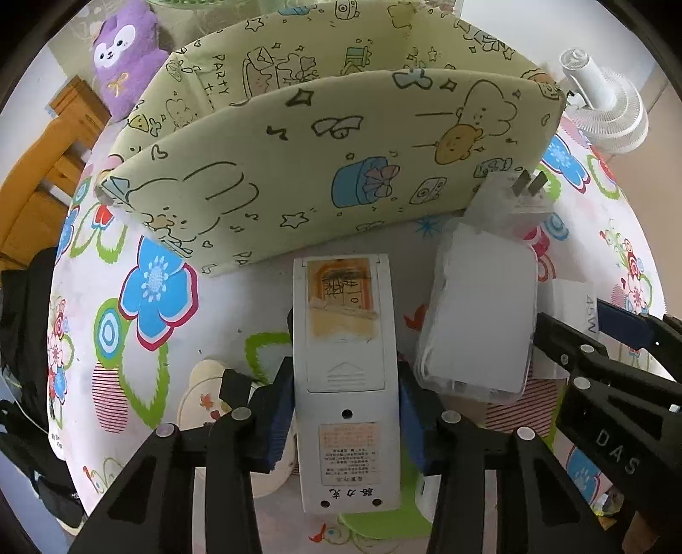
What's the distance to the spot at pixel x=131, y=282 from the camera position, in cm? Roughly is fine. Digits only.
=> 15
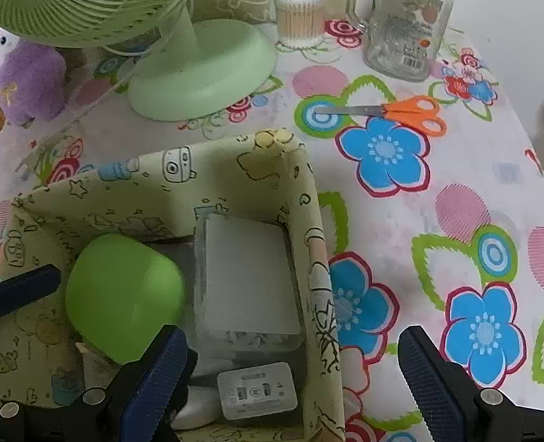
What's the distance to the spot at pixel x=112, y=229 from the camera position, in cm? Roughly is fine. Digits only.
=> 20
